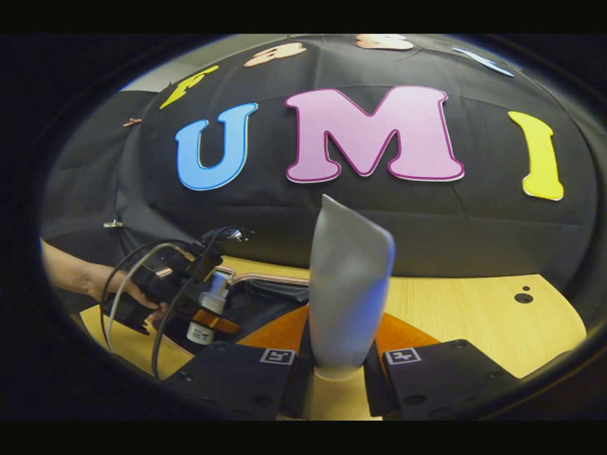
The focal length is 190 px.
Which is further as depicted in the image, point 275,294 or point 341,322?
point 275,294

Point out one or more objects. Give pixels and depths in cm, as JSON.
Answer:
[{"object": "pale tube", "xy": [345, 285], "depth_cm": 6.9}]

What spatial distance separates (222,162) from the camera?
0.464 meters

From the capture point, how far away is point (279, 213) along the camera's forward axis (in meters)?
0.483

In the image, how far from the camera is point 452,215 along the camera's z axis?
0.334 m

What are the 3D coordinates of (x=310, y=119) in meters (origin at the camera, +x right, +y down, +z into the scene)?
(0.003, -0.268, 0.350)

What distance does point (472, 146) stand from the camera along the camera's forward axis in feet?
0.790

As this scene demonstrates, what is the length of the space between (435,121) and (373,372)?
447mm

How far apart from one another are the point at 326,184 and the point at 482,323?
0.482 m

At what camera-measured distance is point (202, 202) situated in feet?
1.847

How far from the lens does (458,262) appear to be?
1.209 ft

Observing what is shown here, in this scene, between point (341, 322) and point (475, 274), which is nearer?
point (341, 322)

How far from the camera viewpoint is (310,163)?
0.396 metres

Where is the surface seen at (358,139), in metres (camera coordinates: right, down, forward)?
(0.103, -0.208, 0.339)

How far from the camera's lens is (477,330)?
17.5 centimetres

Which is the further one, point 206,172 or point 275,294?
point 206,172

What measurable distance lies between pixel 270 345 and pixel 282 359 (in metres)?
0.020

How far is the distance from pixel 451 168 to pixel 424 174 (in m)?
0.069
